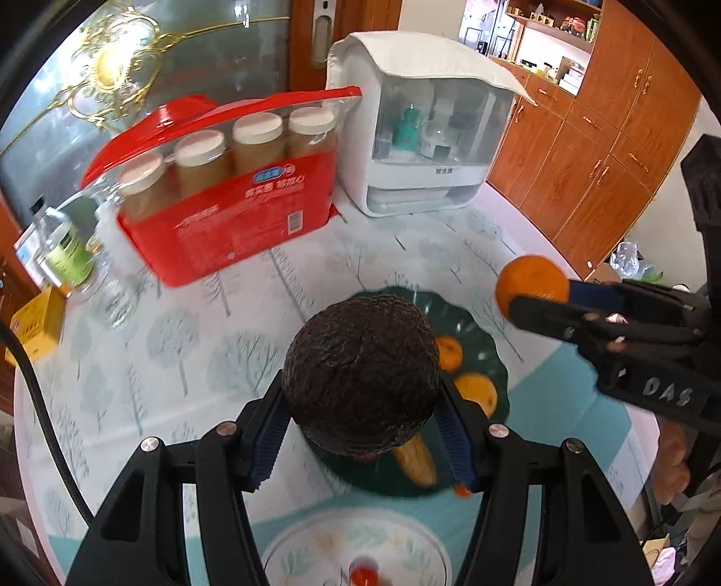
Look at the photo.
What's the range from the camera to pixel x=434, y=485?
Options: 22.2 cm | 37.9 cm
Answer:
22.2 cm
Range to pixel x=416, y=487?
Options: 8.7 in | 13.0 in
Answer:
8.7 in
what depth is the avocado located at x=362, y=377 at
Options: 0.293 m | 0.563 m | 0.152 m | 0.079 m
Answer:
0.079 m
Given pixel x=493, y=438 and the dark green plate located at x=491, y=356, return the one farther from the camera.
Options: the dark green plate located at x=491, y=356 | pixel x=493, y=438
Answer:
the dark green plate located at x=491, y=356
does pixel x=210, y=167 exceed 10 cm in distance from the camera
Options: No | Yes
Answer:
Yes
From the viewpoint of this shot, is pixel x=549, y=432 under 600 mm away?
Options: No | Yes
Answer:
Yes
